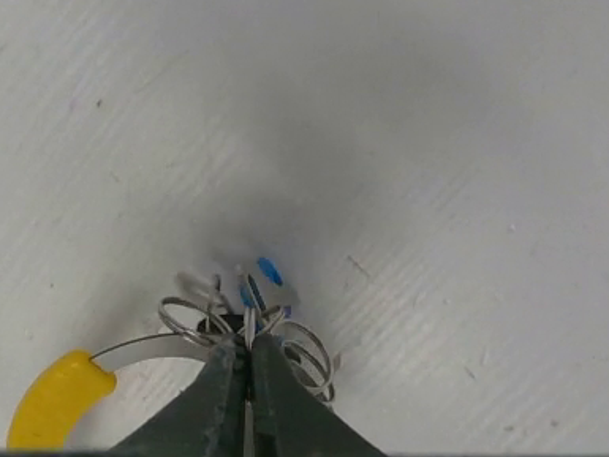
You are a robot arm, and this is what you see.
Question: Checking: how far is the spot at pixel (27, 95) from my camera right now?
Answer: approximately 21.2 cm

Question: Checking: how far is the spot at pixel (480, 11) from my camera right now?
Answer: approximately 21.6 cm

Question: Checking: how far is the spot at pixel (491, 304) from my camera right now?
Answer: approximately 22.8 cm

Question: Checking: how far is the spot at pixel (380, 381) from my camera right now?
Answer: approximately 23.0 cm

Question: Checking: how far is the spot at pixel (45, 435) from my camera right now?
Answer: approximately 21.5 cm

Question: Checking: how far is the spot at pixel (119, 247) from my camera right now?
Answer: approximately 22.0 cm

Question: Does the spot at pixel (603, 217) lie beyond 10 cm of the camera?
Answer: yes

